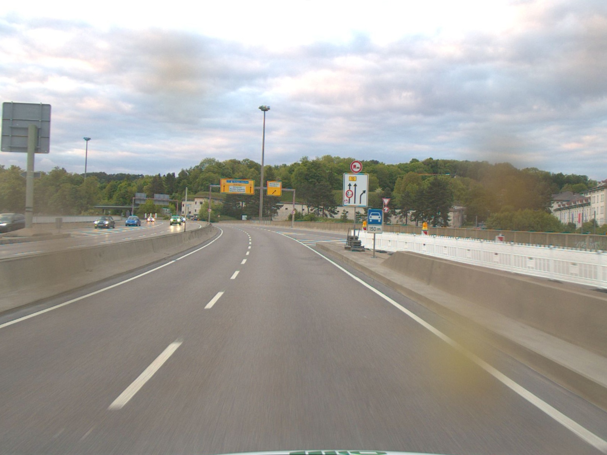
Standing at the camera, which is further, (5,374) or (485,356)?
(485,356)

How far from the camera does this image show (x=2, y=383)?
19.7 ft

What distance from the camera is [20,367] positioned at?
6.59 meters

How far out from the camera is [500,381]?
6.17 meters

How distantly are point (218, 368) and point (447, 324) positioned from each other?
14.0ft

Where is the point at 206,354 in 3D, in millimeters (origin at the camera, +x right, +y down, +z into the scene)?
(-1153, 1443, 7327)

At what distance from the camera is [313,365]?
22.4 feet

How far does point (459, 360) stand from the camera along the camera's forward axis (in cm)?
711

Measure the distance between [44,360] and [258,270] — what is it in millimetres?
13788

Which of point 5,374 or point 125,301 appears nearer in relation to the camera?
point 5,374

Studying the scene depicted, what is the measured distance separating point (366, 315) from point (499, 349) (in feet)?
10.6

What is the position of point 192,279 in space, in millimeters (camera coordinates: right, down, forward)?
(-3135, 1407, 17367)

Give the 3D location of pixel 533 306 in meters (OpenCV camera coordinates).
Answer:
(3.23, 1.06, 8.59)

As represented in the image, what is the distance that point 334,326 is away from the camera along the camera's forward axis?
9.44 m

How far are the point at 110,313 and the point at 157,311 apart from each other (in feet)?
2.67

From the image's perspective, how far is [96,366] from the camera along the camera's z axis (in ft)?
22.0

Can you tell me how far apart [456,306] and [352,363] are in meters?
3.94

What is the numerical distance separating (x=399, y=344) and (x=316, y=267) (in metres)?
14.2

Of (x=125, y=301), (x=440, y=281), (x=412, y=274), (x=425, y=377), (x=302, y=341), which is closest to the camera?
(x=425, y=377)

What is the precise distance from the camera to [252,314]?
1067 centimetres

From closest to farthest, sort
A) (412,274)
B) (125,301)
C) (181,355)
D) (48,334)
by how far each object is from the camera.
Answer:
(181,355) → (48,334) → (125,301) → (412,274)

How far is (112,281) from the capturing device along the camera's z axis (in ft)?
54.7

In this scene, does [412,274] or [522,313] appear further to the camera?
[412,274]
